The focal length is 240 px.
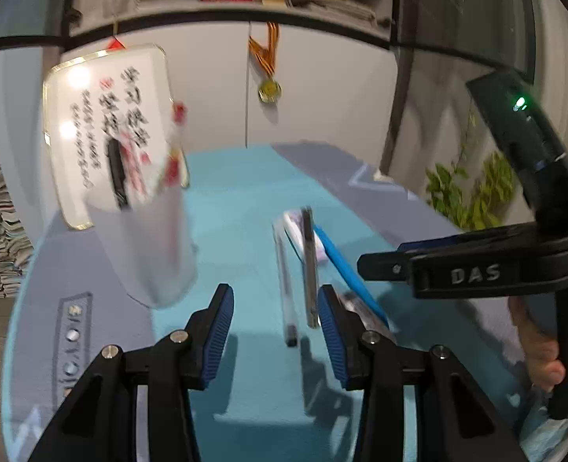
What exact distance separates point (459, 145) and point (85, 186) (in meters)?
0.916

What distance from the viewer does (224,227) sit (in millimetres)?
258

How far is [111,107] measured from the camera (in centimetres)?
22.6

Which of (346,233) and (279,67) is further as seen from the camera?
(279,67)

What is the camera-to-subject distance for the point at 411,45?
1.720 feet

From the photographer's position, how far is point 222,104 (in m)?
0.552

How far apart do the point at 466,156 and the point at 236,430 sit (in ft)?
2.591

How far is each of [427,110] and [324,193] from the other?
0.680 m

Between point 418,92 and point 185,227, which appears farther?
point 418,92

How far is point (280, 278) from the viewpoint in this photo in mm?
207

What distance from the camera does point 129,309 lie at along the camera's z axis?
0.527 ft

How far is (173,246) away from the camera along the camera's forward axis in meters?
0.156

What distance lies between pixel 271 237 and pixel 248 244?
26 mm

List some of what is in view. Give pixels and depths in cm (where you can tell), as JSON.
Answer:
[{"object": "blue pen", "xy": [339, 266], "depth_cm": 21.7}, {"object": "frosted pen cup", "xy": [148, 244], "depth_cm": 13.4}, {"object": "dark pen", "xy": [309, 264], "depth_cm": 20.4}, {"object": "clear pen", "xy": [287, 288]}, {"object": "framed calligraphy board", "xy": [109, 130], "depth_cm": 23.2}]

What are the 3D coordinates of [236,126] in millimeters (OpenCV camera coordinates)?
(-127, -284, 602)

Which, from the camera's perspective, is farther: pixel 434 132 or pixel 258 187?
pixel 434 132

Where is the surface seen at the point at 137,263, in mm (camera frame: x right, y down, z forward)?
(-96, 22, 136)

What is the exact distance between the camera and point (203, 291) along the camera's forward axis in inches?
7.42
